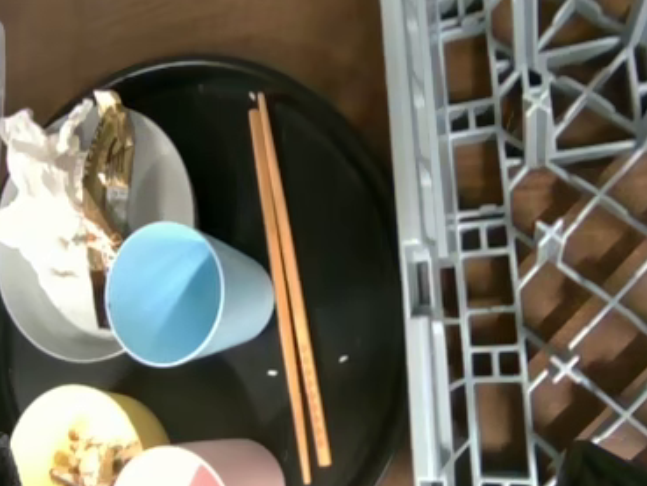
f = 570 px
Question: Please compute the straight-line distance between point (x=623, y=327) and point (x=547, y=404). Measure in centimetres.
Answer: 5.5 cm

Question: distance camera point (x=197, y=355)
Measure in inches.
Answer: 11.3 in

